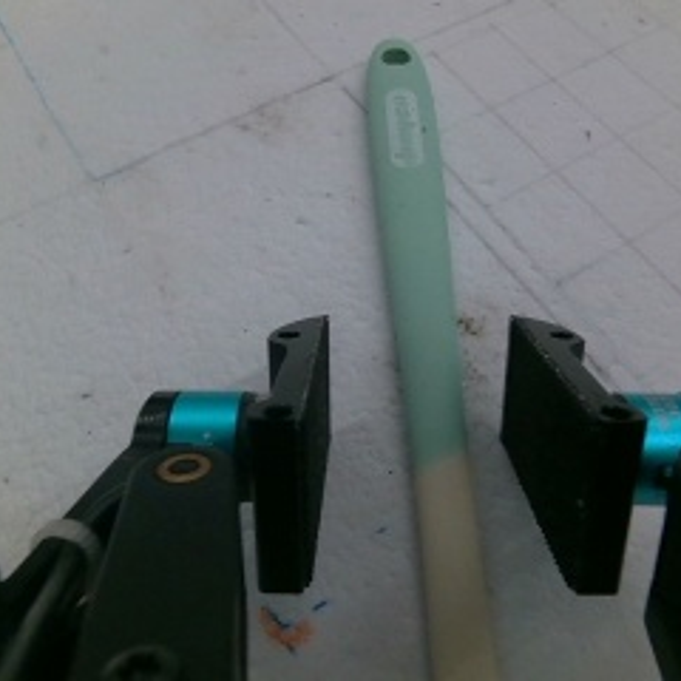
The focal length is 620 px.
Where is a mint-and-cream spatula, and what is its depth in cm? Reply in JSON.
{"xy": [427, 324], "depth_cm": 11.8}
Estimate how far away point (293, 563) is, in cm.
7.5
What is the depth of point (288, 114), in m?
0.15
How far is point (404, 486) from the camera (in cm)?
10.6
